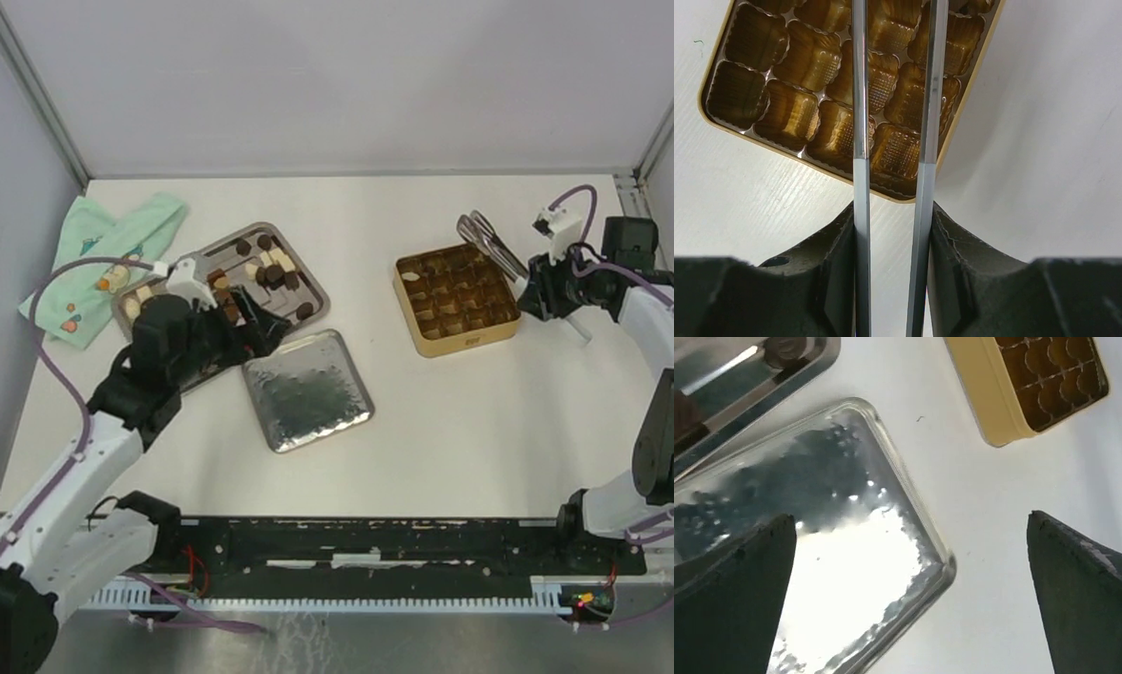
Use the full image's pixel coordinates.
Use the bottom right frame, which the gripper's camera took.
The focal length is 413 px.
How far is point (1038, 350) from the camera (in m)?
0.437
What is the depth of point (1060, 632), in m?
0.113
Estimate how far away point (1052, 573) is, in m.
0.119
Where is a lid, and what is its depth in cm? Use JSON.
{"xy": [809, 523], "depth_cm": 30.7}
